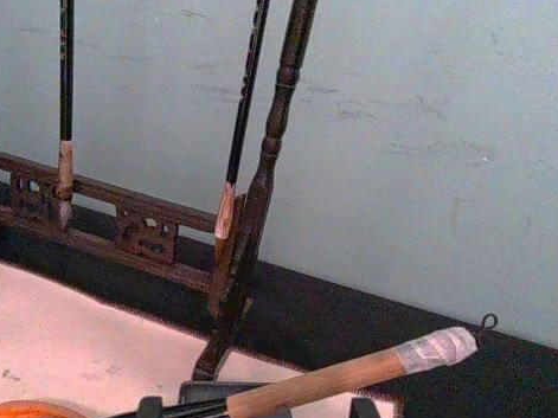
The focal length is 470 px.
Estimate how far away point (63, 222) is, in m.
0.35
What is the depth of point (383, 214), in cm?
44.6
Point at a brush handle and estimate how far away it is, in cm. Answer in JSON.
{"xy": [442, 347], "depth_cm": 20.6}
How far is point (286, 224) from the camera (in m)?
0.48
